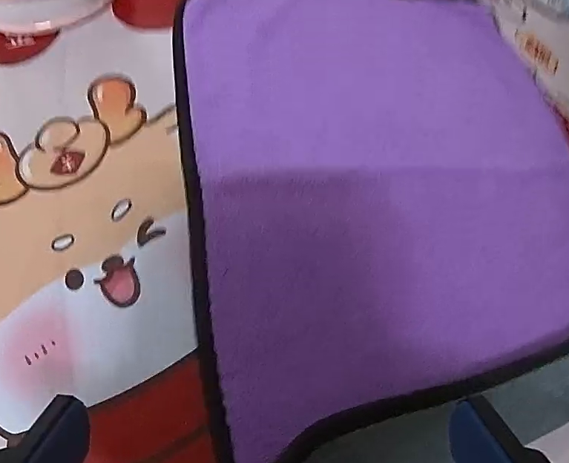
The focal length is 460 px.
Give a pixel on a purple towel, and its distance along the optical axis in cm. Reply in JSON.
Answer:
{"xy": [364, 186], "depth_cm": 24.0}

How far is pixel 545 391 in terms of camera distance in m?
0.189

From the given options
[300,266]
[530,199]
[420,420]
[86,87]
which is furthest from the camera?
[530,199]

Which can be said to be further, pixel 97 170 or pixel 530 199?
pixel 530 199

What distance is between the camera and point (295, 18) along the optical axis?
297 millimetres

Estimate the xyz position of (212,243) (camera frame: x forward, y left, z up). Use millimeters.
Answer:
(207, 33, -5)

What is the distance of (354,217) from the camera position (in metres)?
0.229

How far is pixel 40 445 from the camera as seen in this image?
7.9cm

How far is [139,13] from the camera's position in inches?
11.06

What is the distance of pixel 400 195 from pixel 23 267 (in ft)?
0.638

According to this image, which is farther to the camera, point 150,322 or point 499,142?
point 499,142

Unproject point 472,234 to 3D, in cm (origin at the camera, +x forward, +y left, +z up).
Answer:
(24.2, -10.6, 0.0)

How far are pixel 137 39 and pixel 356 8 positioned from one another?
16.4 centimetres

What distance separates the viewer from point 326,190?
23.3 cm

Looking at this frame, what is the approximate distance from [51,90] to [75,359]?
6.31 inches

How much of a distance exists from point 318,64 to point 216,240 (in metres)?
0.140

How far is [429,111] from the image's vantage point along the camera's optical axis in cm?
28.0

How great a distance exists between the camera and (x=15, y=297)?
0.179 m
